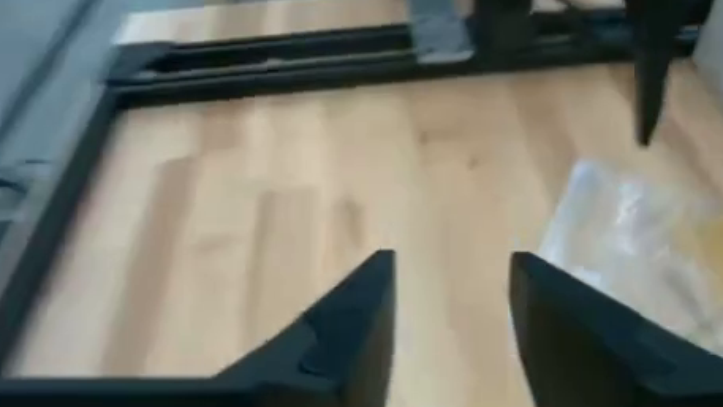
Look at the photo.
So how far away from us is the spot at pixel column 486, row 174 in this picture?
15.3 inches or so.
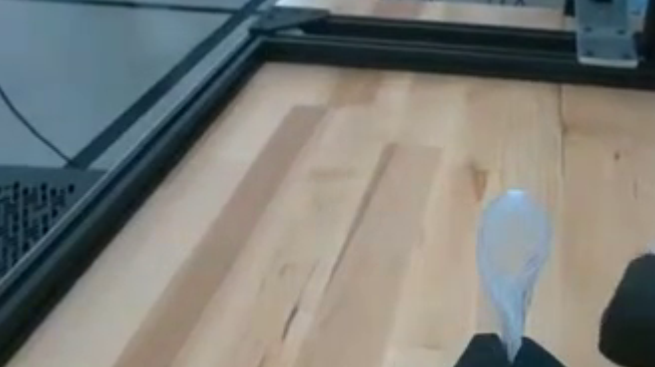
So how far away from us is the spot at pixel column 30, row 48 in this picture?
106.6 inches or so.
